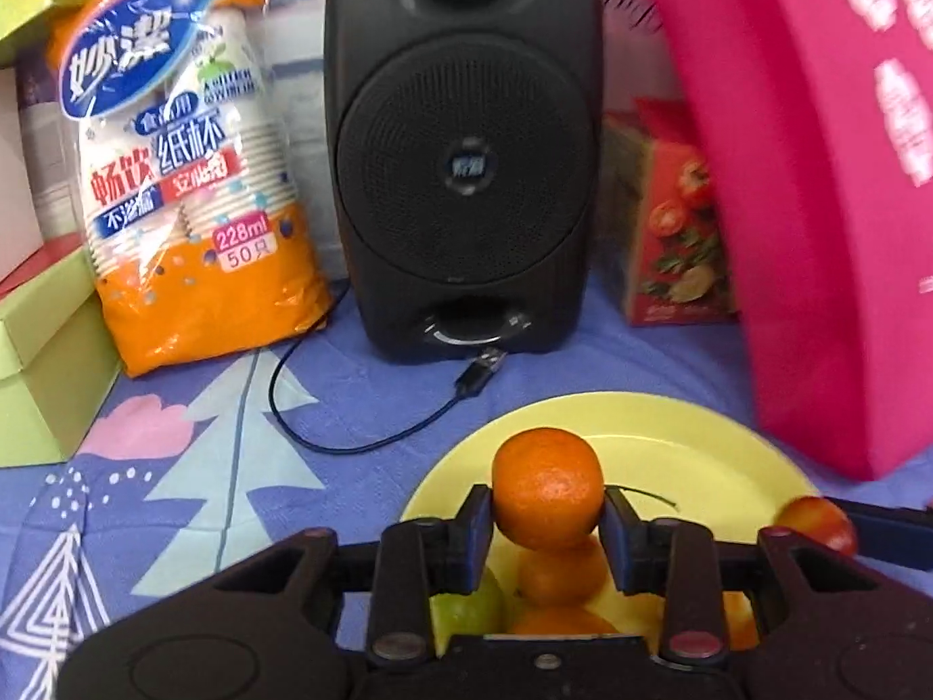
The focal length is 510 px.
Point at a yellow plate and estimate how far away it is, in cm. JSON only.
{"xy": [696, 451], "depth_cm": 23.2}
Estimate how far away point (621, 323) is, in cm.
30.8
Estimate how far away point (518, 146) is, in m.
0.208
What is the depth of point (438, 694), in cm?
5.1
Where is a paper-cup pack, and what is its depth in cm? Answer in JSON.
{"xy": [182, 166], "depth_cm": 20.0}
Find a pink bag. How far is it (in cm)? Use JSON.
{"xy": [858, 200], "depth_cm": 17.5}
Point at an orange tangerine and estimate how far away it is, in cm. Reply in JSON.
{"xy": [549, 496], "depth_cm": 13.4}
